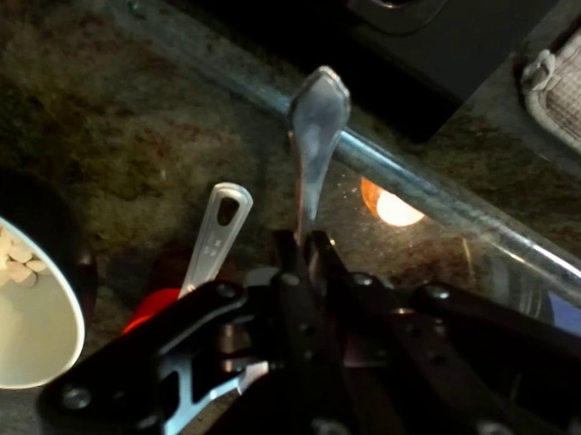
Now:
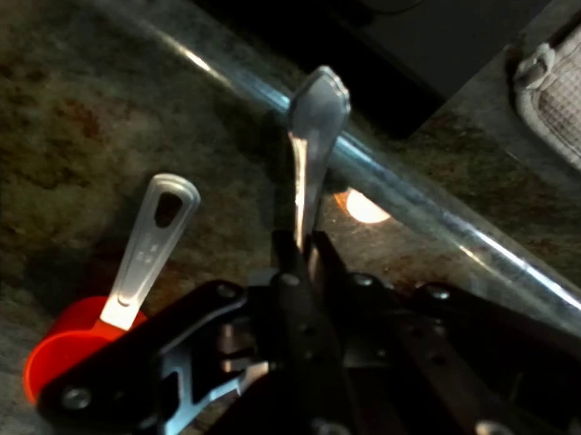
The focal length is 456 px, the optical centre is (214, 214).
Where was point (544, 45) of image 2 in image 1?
[545, 51]
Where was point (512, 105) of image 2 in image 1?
[522, 106]
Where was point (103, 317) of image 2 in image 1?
hidden
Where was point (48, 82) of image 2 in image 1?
[131, 117]
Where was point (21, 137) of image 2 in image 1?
[109, 160]
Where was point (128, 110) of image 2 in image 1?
[194, 134]
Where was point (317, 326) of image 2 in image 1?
on the gripper
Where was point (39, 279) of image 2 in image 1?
[119, 277]
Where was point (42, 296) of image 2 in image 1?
[121, 291]
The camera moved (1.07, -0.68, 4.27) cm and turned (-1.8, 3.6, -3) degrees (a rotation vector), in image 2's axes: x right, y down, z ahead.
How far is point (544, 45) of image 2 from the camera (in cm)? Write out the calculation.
In image 1: (545, 51)
Lens distortion: small
Corrected for the turn = (545, 51) rotated by (1.8, -3.6, 3) degrees = (514, 58)
Disparity in x = 514 − 544 = -30 px
Pixels from centre = 514 − 214 = 300 px
Depth = (focal length × move right − pixels from centre × move ahead) / disparity = (456 × 1.07 − 300 × 4.27) / (-30) = (487.92 − 1281) / (-30) = -793.08 / (-30) = 26.4 cm
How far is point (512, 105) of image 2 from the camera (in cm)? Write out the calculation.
In image 1: (522, 106)
Lens distortion: small
Corrected for the turn = (522, 106) rotated by (1.8, -3.6, 3) degrees = (489, 110)
Disparity in x = 489 − 512 = -23 px
Pixels from centre = 489 − 214 = 275 px
Depth = (focal length × move right − pixels from centre × move ahead) / disparity = (456 × 1.07 − 275 × 4.27) / (-23) = (487.92 − 1174.25) / (-23) = -686.33 / (-23) = 29.8 cm
